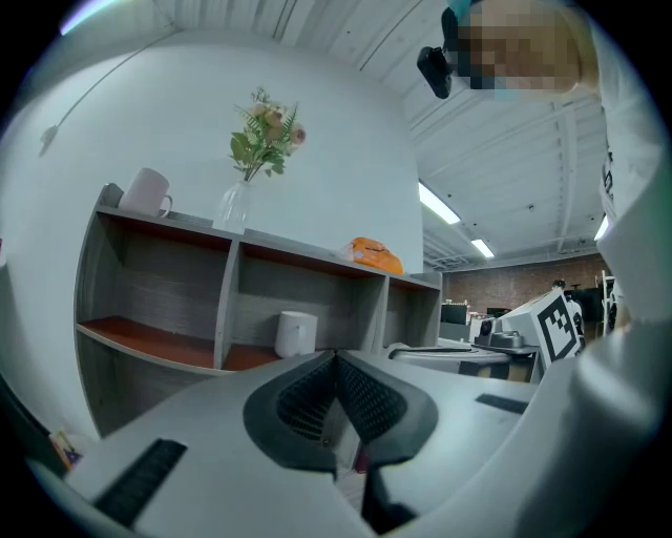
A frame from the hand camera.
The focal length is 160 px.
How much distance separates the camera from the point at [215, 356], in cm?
18.7 cm.
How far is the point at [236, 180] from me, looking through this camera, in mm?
340 mm or so.
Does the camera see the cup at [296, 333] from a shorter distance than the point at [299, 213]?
Yes.
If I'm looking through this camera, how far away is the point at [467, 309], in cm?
Maybe 202.3 cm.
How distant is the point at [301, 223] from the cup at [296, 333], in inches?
About 11.0 in, straight-line.
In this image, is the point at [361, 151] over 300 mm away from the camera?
Yes.
